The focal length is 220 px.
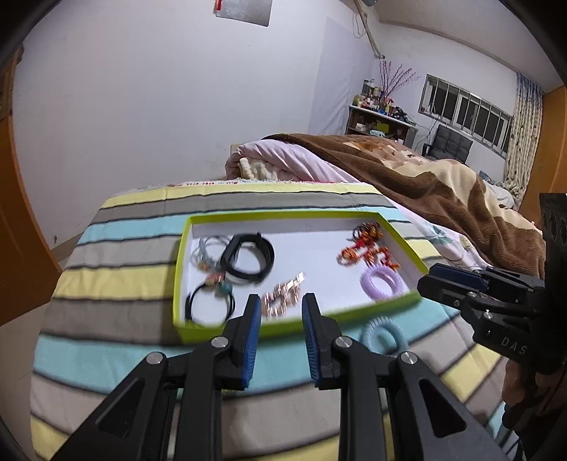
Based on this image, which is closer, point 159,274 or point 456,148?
point 159,274

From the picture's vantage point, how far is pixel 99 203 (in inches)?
34.51

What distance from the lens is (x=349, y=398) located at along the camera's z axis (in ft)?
0.160

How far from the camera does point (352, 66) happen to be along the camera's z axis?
5.253 feet

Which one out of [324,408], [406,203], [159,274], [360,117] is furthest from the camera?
[360,117]

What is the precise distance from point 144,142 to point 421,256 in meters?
1.258

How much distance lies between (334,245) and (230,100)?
4.156ft

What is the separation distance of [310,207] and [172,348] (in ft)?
0.959

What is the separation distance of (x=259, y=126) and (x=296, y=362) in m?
1.543

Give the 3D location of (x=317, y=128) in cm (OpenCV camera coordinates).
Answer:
(34.6, -108.2, 182.1)

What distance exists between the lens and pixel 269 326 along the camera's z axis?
6.37 inches

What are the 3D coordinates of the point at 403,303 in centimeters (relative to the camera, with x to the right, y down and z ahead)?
(13.8, 6.6, 21.0)

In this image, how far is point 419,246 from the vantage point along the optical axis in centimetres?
31.0

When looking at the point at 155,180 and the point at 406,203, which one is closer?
the point at 406,203

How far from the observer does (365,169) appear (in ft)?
2.106

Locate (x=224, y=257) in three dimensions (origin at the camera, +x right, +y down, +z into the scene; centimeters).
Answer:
(-5.8, 1.4, 22.2)

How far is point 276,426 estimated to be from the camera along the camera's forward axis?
12.0 cm

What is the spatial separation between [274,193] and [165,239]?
0.675 ft

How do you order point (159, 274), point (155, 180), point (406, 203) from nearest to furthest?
point (159, 274), point (406, 203), point (155, 180)

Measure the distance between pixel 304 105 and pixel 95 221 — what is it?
1.781 m

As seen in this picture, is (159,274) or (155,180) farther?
(155,180)

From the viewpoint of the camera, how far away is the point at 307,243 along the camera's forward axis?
0.941 feet

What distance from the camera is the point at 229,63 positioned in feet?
3.068
